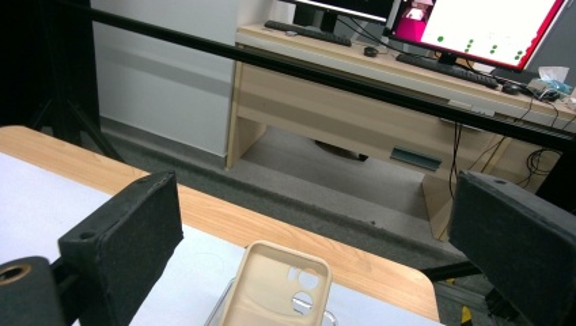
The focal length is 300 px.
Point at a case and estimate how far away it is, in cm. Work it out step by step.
Position in the image: (279, 288)
Edge pixels: (234, 283), (330, 283)
Span in pixels = 330 - 234 = 96 px
Actual span: about 8.5 cm
Depth = focal length * actual span / span in pixels = 300 * 8.5 / 96 = 26.6 cm
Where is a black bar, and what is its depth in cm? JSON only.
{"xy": [304, 67], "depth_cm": 98.4}
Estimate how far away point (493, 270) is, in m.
0.078
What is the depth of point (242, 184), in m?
1.601
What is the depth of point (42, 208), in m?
0.384
